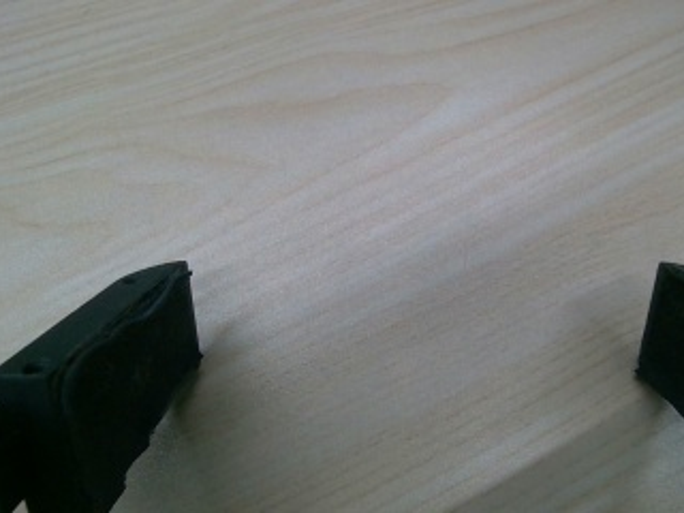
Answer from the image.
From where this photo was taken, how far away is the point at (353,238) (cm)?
11.5 centimetres
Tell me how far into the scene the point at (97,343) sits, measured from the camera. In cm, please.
6.6 centimetres
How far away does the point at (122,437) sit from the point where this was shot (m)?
0.071 metres
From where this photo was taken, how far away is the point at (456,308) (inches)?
4.2 inches
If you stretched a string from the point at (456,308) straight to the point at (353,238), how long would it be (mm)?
30 millimetres
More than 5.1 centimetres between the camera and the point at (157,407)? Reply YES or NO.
YES
